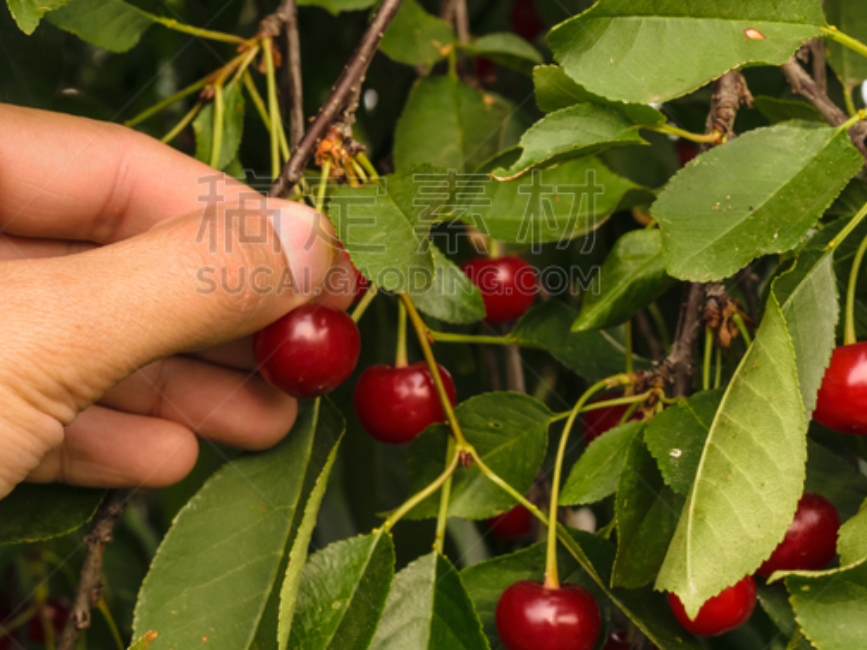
Q: Would you say the cherry stem at (434, 370) or the green leaf at (742, 473) is farther from the camera?
A: the cherry stem
Q: From this vantage point, how far off is the red cherry at (547, 623)?
A: ~22.1 centimetres
Q: If you stretched a string from the spot at (102, 269) straight to the cherry stem at (434, 370), how long would it be?
A: ~7.4 centimetres
Q: Estimate the distance from the camera to the spot at (157, 263).
A: ~21.8 centimetres
Q: Compute the norm of the vector from the red cherry at (547, 623) to the green leaf at (742, 473).
A: ~4.9 centimetres
Q: The spot at (102, 269) — depth?
A: ~21.5 centimetres
